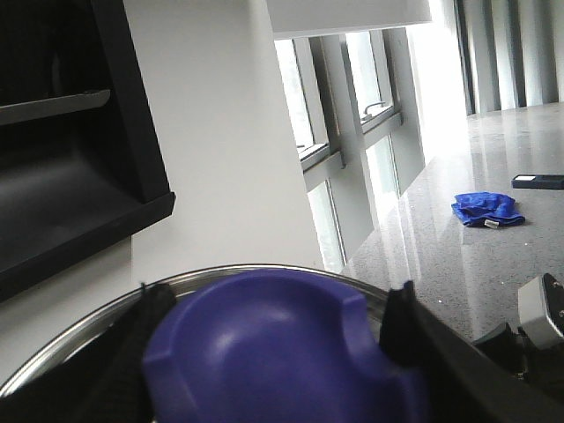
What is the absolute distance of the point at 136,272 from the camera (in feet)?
1.525

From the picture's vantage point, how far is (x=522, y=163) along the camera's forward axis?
133.5 centimetres

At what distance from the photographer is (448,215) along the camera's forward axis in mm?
1065

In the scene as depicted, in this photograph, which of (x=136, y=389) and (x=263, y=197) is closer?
(x=136, y=389)

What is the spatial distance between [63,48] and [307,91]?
4.348 ft

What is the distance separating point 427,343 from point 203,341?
43 mm

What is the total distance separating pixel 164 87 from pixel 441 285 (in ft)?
1.880

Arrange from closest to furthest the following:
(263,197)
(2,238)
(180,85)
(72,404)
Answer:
(72,404) → (2,238) → (180,85) → (263,197)

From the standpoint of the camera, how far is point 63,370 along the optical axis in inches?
2.73

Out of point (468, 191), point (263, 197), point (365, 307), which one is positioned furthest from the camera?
point (468, 191)

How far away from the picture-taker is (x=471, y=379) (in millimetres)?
68

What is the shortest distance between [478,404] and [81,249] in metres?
0.329

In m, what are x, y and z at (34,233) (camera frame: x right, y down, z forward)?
(-0.182, 0.031, 0.319)

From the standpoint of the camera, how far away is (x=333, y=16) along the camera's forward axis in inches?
46.27

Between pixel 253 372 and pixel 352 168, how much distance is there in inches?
65.86

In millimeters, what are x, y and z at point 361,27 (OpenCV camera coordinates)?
(247, -514, 1360)

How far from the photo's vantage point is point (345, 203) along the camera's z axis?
5.881 feet

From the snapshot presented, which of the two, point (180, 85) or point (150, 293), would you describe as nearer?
point (150, 293)

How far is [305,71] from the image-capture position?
63.40 inches

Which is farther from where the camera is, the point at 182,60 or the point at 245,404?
the point at 182,60

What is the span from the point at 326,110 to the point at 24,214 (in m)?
1.432

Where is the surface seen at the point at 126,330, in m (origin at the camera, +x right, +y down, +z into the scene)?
(-0.029, 0.026, 0.081)

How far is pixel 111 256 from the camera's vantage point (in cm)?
44.0
